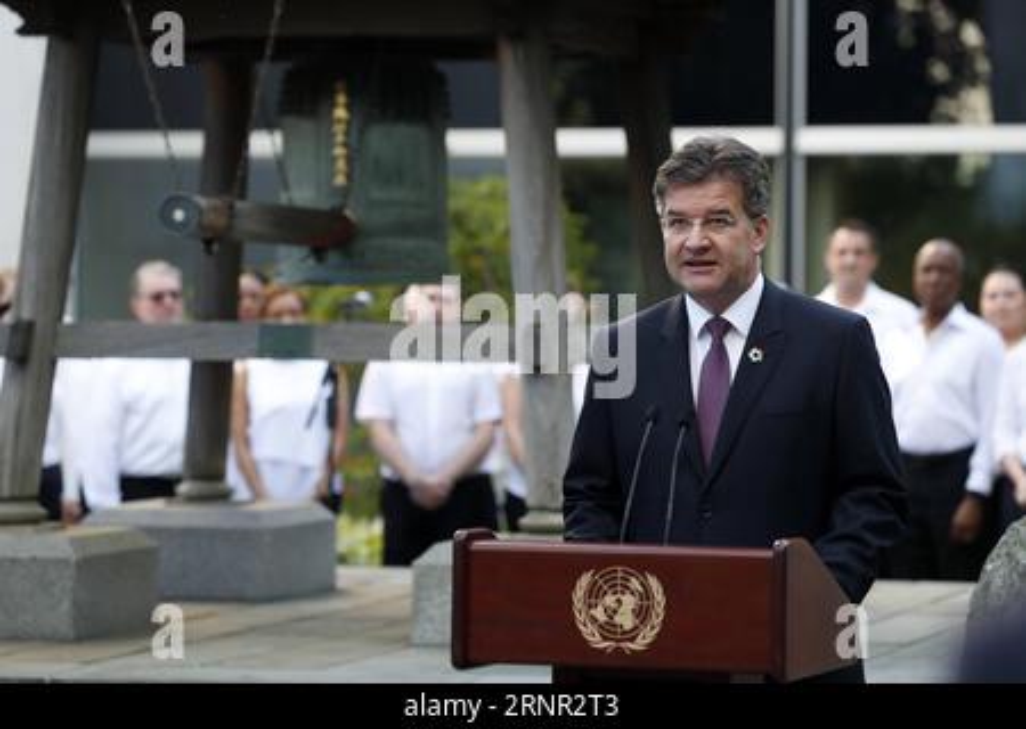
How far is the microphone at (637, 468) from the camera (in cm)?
579.7
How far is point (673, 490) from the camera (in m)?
5.75
